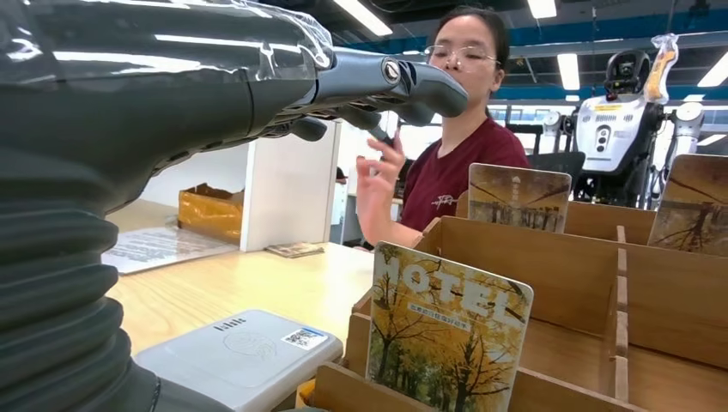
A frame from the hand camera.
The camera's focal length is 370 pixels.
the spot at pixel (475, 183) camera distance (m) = 0.18
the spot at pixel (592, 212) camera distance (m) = 0.17
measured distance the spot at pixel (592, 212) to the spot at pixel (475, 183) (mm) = 56
